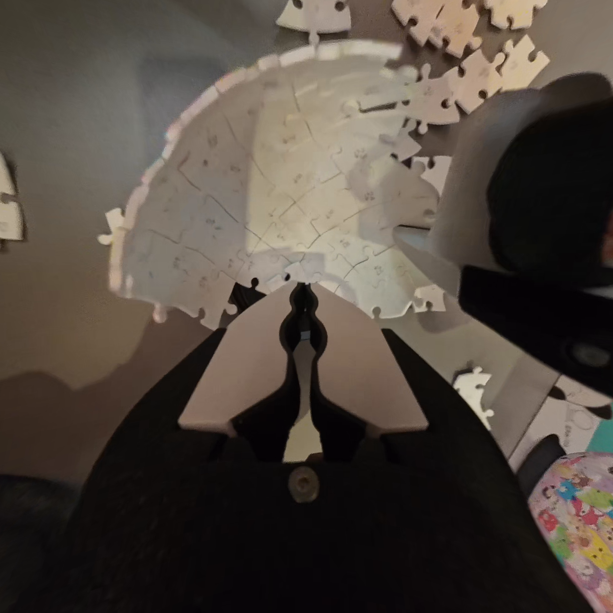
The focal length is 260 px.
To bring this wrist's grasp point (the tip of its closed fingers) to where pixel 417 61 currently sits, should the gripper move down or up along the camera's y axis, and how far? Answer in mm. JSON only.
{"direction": "up", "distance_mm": 134}

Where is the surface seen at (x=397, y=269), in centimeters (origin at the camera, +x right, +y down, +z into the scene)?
(4.9, -2.0, 13.9)

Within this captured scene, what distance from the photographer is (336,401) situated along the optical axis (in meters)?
0.07

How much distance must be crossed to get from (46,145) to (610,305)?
0.743 feet

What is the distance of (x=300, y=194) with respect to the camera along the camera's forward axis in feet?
0.41

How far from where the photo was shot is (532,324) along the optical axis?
0.07 m

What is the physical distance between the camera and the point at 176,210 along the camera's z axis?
8.5cm

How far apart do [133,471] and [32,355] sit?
15.6 cm

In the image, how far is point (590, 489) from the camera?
0.581ft

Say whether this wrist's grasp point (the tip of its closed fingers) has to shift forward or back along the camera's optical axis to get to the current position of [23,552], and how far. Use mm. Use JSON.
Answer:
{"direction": "forward", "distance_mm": 28}

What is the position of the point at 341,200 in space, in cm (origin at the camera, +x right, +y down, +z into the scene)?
(1.8, -5.3, 12.9)

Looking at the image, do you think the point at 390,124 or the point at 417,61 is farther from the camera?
the point at 417,61

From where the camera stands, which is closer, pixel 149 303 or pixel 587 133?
pixel 587 133

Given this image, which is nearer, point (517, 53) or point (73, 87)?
point (73, 87)

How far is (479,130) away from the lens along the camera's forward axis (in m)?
0.07

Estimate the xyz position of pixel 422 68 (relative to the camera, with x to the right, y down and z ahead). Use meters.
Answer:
(0.068, -0.138, 0.149)

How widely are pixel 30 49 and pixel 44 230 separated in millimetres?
83

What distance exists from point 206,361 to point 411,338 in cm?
15.4

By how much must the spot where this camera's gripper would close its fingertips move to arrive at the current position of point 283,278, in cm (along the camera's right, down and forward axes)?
(-1.4, -0.7, 1.5)

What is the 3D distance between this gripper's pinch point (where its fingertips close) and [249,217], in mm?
46

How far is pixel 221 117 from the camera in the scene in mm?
73

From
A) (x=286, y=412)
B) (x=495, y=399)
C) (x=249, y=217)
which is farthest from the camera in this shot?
(x=495, y=399)

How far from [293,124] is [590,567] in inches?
11.97

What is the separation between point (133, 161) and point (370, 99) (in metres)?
0.13

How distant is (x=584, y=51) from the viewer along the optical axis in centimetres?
16.6

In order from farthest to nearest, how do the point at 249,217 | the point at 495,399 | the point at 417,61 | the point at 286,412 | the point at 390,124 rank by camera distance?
the point at 495,399 → the point at 417,61 → the point at 249,217 → the point at 390,124 → the point at 286,412

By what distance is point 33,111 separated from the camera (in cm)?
12.7
